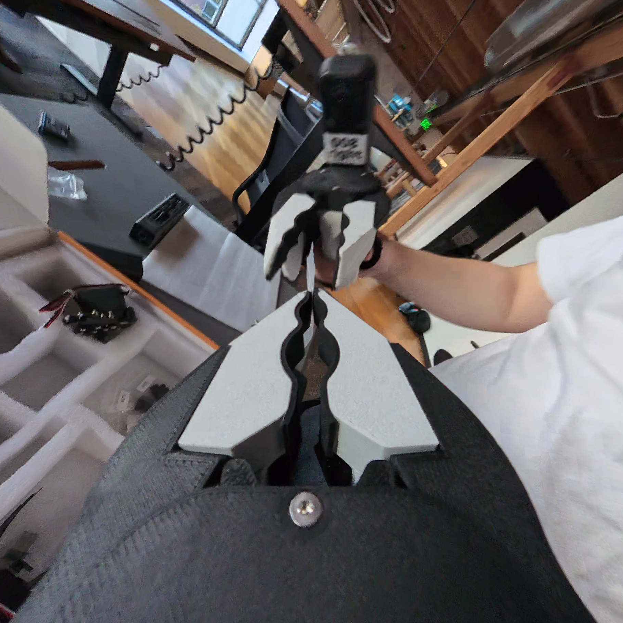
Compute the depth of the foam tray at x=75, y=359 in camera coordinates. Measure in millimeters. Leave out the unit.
309
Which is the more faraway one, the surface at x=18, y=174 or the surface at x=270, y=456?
surface at x=18, y=174
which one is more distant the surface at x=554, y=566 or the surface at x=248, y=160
surface at x=248, y=160
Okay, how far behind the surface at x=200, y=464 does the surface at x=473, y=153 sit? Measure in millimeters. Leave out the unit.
3209
